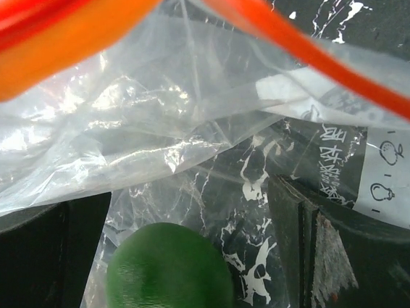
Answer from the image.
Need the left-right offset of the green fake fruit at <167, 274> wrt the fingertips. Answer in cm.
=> From here, 1.1 centimeters to the left.
